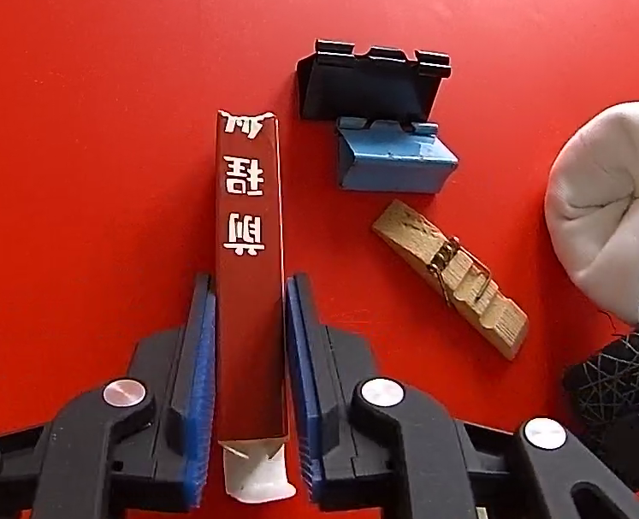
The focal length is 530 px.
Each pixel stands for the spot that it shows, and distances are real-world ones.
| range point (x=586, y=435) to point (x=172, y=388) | 132 mm. |
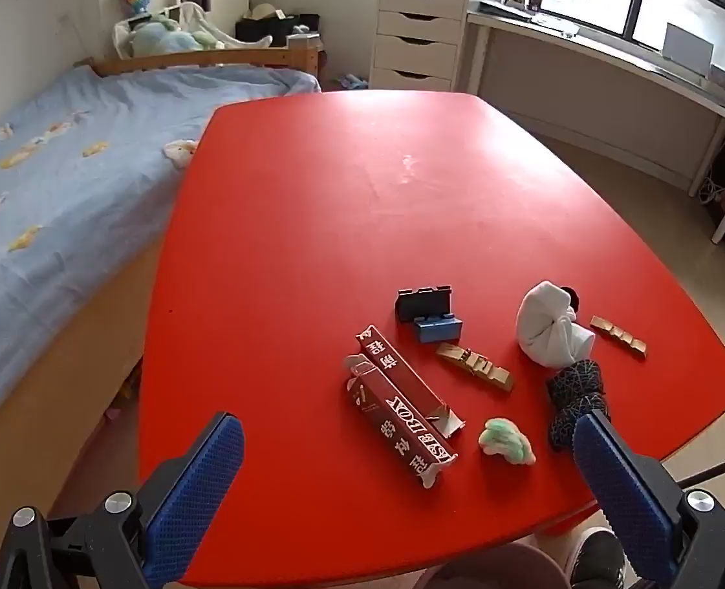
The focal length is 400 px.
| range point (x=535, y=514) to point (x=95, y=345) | 640 mm. |
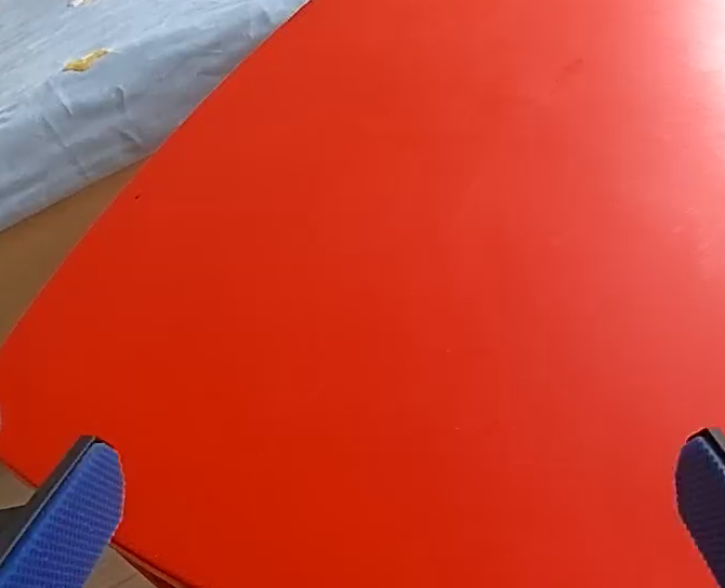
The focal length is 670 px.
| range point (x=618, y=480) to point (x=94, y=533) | 230 mm. |
